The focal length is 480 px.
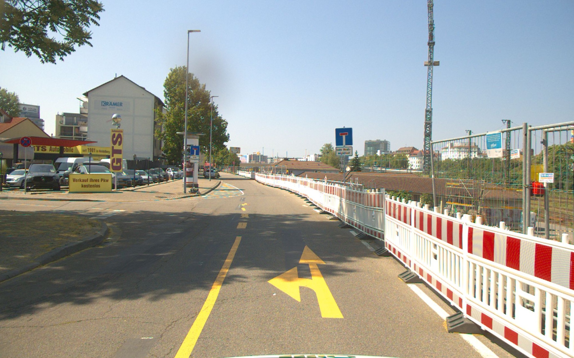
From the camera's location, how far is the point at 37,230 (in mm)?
11224

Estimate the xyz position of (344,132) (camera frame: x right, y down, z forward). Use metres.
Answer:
(1.83, -1.45, 16.85)

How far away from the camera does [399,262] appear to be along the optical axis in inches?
331

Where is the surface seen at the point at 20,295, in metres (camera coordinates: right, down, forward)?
(-3.49, 1.47, 6.21)

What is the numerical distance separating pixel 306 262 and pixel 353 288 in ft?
6.67

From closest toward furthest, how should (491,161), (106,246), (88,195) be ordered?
(491,161) < (106,246) < (88,195)

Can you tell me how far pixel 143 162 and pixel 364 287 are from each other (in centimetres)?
6840

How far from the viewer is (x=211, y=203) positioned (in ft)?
76.1

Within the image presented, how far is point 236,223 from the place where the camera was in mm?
14078

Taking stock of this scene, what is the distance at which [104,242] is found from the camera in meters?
11.1

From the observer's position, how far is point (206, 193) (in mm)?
33881

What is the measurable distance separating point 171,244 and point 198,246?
0.74 meters

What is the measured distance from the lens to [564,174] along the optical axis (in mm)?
4628

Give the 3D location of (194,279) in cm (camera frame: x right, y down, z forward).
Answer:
(-141, 144, 701)

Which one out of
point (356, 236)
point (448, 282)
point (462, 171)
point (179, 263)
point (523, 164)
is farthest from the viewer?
point (356, 236)

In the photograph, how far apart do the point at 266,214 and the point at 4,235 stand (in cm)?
886

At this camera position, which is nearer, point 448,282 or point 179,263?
point 448,282

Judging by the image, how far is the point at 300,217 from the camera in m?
16.4

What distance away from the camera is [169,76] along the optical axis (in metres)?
78.5

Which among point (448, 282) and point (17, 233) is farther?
point (17, 233)

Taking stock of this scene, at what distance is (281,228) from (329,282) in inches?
251

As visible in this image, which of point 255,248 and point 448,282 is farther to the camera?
point 255,248

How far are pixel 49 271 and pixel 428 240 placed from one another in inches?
233
